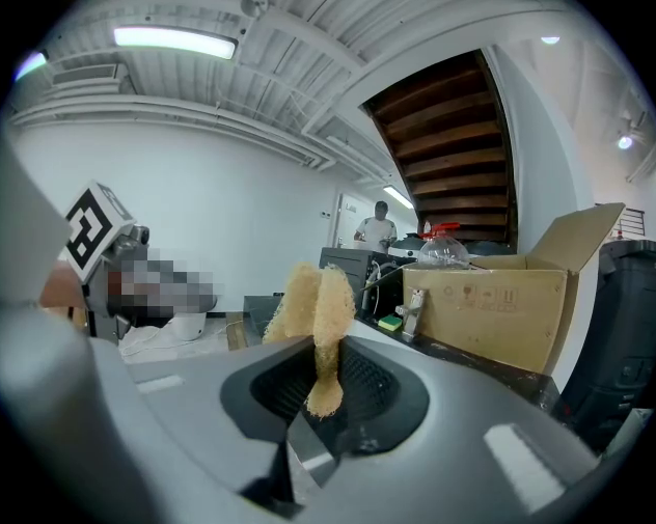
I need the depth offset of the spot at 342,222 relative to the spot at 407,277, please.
By about 8.2 feet.
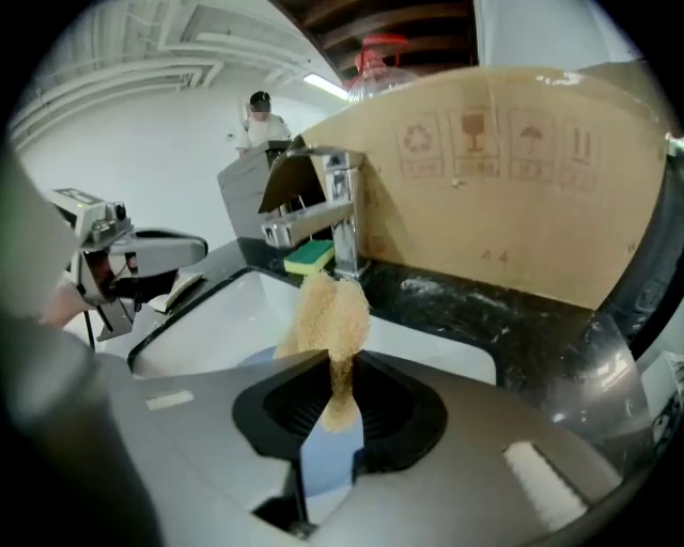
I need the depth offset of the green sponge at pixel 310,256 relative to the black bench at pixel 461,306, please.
By about 0.3 feet.
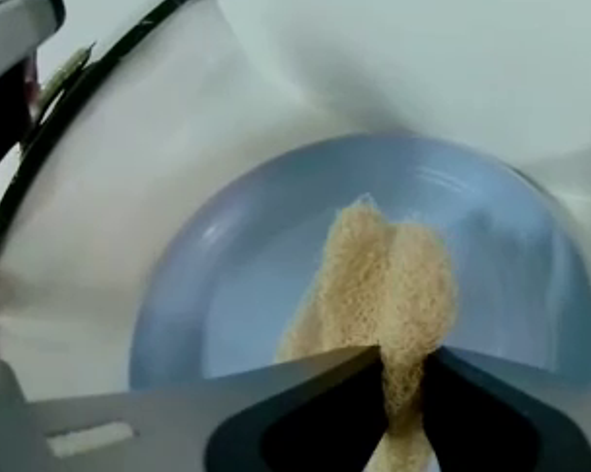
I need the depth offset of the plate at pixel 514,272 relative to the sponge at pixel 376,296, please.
By about 0.1 feet.
